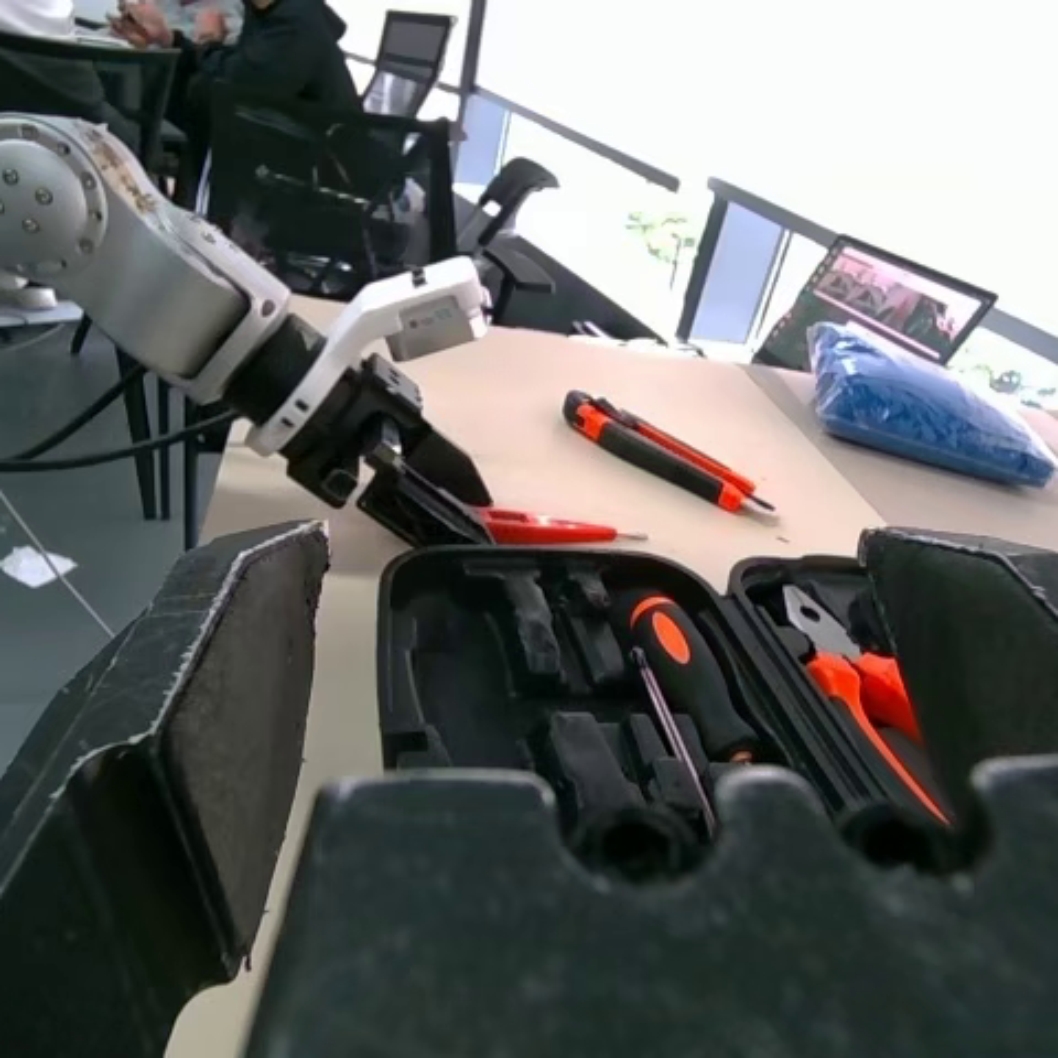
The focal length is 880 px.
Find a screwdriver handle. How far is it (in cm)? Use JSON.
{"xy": [655, 622], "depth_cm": 34.2}
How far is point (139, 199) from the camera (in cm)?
31.1
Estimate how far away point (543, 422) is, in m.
0.561
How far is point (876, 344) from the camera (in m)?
0.686
